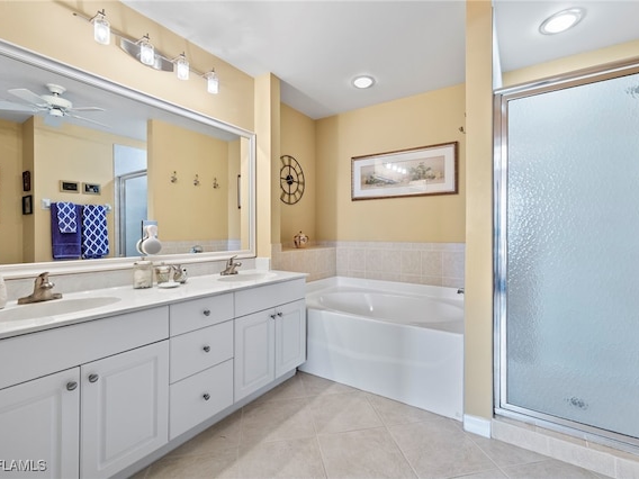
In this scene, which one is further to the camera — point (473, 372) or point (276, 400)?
point (276, 400)

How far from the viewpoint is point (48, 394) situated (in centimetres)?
106

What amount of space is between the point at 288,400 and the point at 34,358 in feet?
4.59

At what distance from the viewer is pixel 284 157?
3.09 meters

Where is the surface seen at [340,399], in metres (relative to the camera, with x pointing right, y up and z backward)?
(0.14, -1.08, -2.00)

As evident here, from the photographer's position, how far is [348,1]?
5.65 feet

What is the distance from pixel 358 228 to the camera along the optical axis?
325 cm

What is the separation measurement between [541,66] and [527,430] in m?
2.54

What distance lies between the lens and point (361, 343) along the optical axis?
211 centimetres

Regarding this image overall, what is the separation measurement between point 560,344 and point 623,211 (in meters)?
0.73

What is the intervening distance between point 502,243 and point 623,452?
1077mm

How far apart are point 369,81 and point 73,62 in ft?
6.78

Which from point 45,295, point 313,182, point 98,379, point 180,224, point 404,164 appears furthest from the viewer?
point 313,182

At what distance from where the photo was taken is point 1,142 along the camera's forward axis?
4.51ft

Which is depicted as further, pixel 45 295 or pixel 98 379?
pixel 45 295

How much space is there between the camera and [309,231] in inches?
137

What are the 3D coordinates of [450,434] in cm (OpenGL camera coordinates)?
(73, -109, -163)

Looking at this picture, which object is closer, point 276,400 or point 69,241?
point 69,241

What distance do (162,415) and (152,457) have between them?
9.3 inches

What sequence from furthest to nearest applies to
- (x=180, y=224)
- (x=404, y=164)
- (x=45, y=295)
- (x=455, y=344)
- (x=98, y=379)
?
(x=404, y=164) > (x=180, y=224) > (x=455, y=344) > (x=45, y=295) > (x=98, y=379)

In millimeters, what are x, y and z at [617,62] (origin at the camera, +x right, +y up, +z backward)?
(1412, 839, -1361)

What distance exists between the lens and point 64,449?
1.10 m

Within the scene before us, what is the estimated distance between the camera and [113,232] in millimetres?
1741
